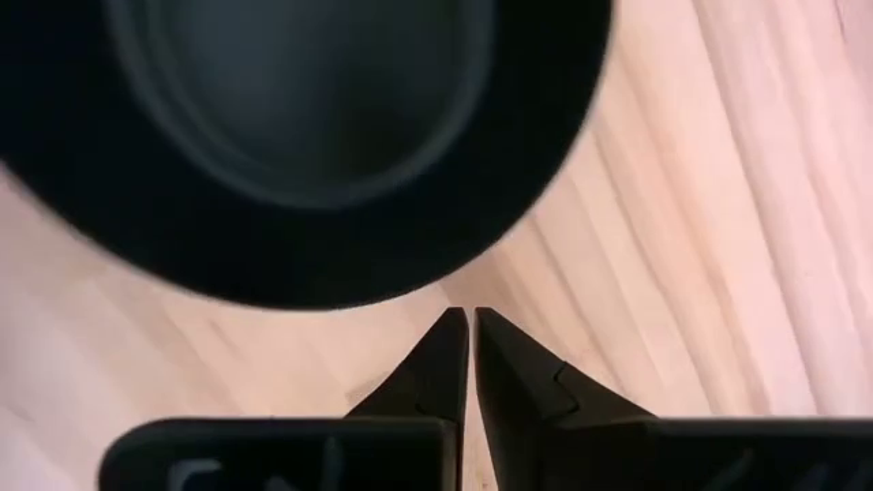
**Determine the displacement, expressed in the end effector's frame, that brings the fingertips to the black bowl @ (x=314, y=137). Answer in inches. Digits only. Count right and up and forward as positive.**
(-2.3, 1.4, 3.2)

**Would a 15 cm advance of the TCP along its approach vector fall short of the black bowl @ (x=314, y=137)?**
no

